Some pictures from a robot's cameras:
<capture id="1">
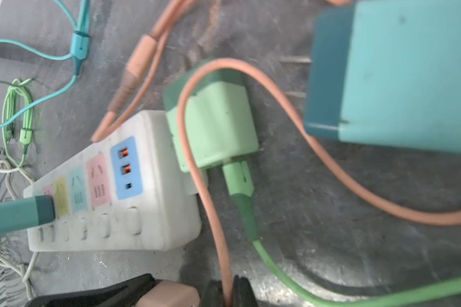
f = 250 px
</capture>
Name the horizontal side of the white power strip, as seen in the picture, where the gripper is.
Right.

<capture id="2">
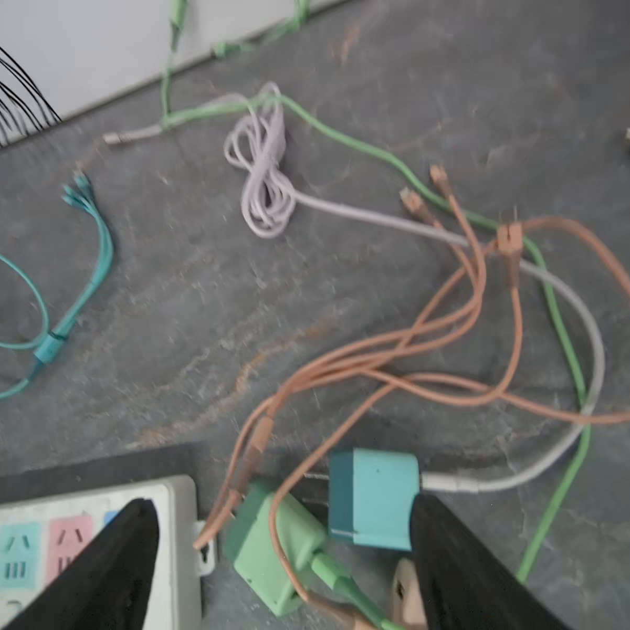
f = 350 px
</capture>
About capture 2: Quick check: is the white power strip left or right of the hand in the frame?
Left.

